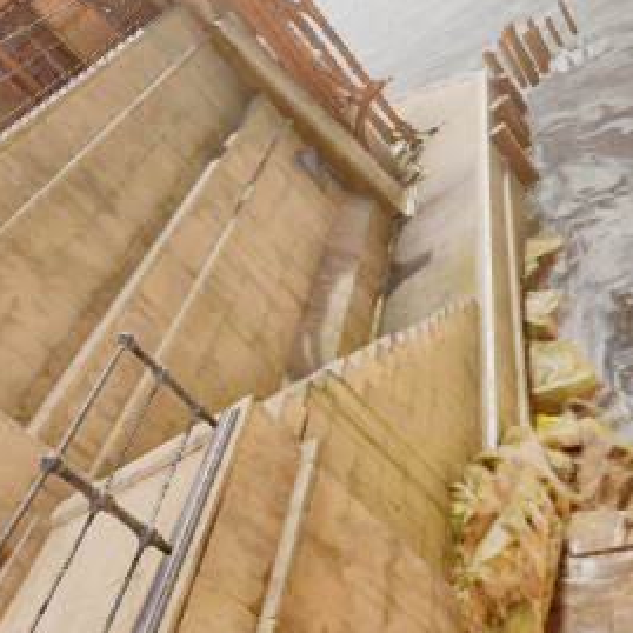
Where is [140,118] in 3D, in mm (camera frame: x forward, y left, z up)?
(12066, 2548, 2975)

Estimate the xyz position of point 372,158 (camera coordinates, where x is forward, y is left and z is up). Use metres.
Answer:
(16.86, -1.35, 3.50)

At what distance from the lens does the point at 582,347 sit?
11.4 metres

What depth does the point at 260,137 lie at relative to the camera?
47.3ft

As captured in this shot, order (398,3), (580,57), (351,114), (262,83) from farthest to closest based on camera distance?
(398,3) → (580,57) → (351,114) → (262,83)

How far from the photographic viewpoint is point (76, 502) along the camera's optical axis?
22.1 feet

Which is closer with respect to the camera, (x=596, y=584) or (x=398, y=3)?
(x=596, y=584)

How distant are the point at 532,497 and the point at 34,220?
652 cm

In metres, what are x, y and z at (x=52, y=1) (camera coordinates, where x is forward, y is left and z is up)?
(13.91, 4.33, 5.36)

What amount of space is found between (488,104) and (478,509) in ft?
44.4

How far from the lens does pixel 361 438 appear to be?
702 cm

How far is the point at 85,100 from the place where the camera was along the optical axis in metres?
11.3

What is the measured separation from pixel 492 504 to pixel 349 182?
979 cm

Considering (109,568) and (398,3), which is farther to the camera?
(398,3)

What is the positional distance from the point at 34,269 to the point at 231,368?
2.74m

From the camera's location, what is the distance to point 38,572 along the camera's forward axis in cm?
627

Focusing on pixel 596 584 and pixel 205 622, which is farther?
pixel 596 584

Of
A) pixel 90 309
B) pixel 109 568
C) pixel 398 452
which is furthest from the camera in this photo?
pixel 90 309

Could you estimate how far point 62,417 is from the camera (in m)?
8.09

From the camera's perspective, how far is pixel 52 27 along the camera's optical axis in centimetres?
1396

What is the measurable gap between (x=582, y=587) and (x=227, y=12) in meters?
12.9

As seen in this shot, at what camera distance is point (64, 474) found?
4474 millimetres

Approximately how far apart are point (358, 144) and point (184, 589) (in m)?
13.4
